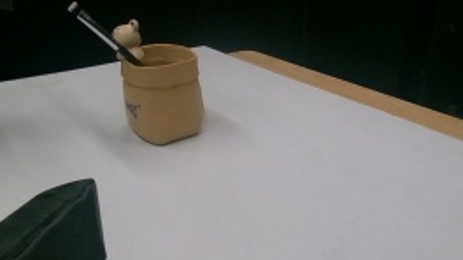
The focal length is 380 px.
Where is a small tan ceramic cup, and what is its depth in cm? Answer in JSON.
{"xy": [162, 93], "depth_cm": 34.0}
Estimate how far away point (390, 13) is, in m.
1.358
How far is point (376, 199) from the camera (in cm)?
29.2
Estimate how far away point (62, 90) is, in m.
0.497
